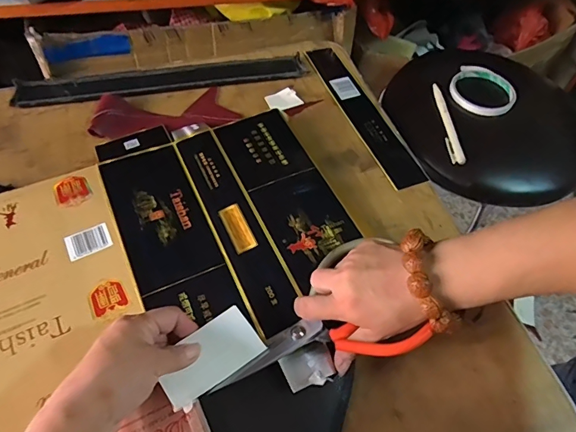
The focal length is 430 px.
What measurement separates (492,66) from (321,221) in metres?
0.38

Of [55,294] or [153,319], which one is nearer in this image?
[153,319]

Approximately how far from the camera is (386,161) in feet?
1.71

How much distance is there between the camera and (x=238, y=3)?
0.62m

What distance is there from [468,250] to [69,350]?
1.125 ft

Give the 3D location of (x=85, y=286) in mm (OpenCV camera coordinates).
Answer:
(-193, 67, 410)

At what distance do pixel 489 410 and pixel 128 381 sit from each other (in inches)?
11.59

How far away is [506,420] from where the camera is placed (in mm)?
360

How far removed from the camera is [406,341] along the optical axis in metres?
0.34

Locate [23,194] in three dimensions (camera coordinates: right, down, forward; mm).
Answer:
(-281, -22, 457)

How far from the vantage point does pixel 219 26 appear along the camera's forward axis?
0.61 m

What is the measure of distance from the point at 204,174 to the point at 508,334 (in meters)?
0.35

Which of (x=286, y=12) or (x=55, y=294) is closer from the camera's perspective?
(x=55, y=294)

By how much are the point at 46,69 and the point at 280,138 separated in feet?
1.11

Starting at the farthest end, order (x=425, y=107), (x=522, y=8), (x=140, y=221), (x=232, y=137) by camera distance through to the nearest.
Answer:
(x=522, y=8) → (x=425, y=107) → (x=232, y=137) → (x=140, y=221)

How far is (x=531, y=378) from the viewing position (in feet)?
1.25

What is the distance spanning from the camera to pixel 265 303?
0.40 metres

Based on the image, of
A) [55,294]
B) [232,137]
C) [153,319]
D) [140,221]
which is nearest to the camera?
[153,319]

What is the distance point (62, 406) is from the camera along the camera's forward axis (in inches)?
10.29

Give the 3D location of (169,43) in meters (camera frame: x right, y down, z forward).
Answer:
(-0.166, -0.244, 0.605)

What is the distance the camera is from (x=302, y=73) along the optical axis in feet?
2.01

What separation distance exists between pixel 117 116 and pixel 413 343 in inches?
16.96

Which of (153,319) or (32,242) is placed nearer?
(153,319)
